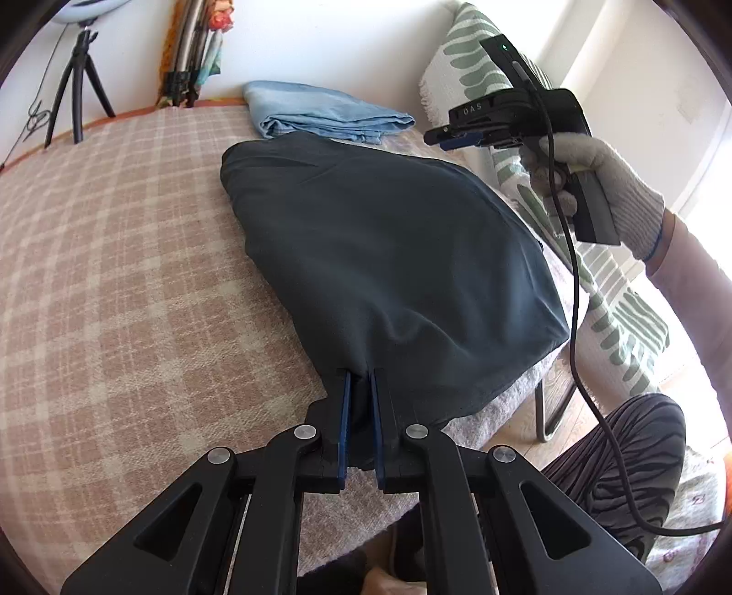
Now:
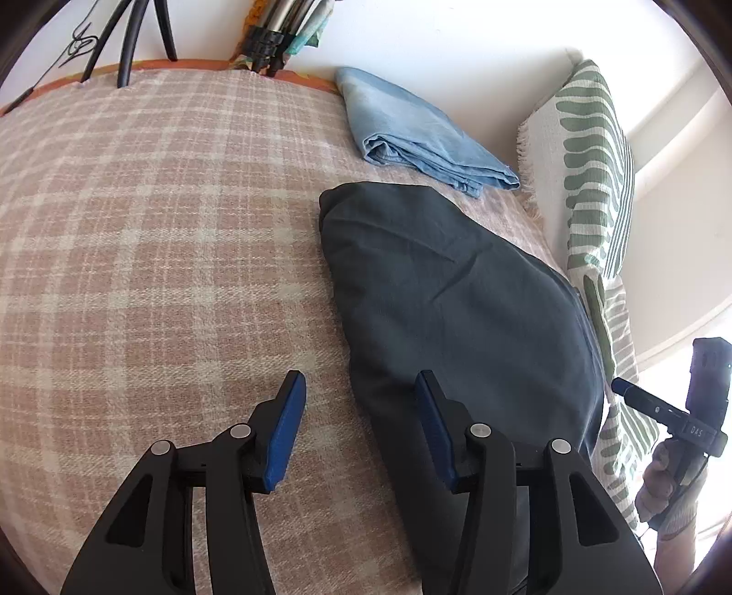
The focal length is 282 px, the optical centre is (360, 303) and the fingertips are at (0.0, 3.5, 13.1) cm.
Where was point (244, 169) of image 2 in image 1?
[174, 164]
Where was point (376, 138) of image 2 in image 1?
[268, 119]
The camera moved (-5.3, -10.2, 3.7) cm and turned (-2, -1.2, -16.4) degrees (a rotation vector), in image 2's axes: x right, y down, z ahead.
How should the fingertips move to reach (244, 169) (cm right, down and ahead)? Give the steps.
Match in image 1: (174, 164)
Lens distortion: too large to triangulate
Estimated depth ≈ 17.8 cm
Right of the camera ≈ -8.6 cm
Down from the camera ≈ -9.9 cm
Offset = (right, down, depth) − fingertips = (-8.6, -9.9, 17.8) − (0.0, 3.5, 13.1) = (-8.6, -13.4, 4.7) cm
If I closed now, would that point be between the fingertips? no
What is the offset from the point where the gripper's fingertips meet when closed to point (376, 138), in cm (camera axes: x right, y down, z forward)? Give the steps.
Match in image 1: (268, 119)
Lens distortion: too large to triangulate
Estimated depth ≈ 23.9 cm
Right of the camera ≈ 1.5 cm
Down from the camera ≈ -16.0 cm
Offset = (right, down, depth) − fingertips = (1.5, -16.0, 23.9) − (0.0, 3.5, 13.1) = (1.5, -19.5, 10.8) cm
If I closed now, would that point be between the fingertips? no
